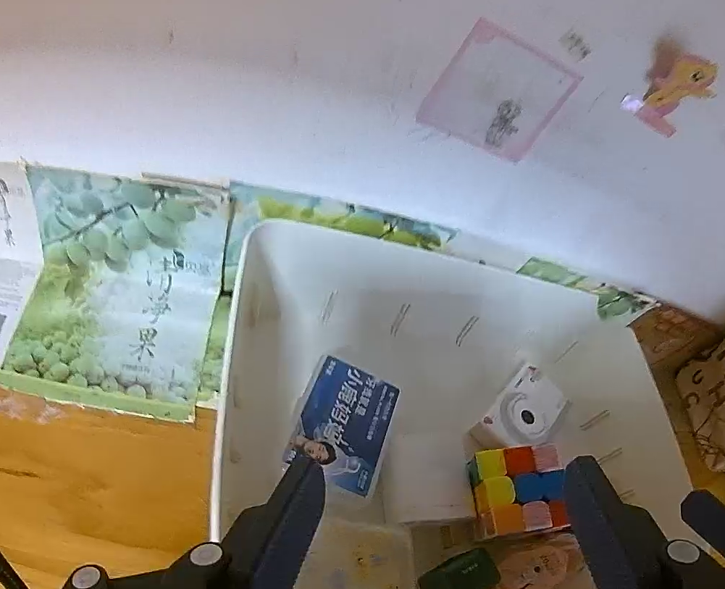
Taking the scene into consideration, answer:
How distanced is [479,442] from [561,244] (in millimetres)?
161

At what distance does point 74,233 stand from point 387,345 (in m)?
0.26

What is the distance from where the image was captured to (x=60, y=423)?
0.746 feet

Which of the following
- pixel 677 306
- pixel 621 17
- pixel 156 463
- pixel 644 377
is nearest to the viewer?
pixel 621 17

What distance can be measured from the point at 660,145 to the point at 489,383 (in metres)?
0.23

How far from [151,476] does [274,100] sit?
22.3cm

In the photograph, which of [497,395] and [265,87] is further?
[497,395]

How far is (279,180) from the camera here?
0.866ft

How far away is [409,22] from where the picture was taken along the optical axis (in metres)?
0.20

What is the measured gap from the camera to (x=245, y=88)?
218mm

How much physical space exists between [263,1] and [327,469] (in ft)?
0.81

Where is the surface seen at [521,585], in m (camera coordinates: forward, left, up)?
(0.219, -0.093, -0.179)

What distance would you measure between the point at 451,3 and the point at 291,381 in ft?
0.82

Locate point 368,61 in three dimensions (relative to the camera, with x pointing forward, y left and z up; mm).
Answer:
(211, 2, 122)

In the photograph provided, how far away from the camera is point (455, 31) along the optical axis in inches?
7.78

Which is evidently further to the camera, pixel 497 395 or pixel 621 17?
pixel 497 395

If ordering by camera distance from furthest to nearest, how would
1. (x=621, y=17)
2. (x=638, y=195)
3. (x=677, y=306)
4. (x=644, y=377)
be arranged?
(x=677, y=306) > (x=644, y=377) > (x=638, y=195) > (x=621, y=17)

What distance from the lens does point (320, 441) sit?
9.49 inches

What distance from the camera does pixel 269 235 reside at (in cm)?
27.5

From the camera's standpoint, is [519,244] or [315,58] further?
[519,244]

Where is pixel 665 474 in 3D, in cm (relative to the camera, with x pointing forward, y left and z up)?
(25.5, -22.4, -13.1)

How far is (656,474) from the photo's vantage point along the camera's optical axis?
0.863 ft

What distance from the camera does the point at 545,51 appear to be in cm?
20.1
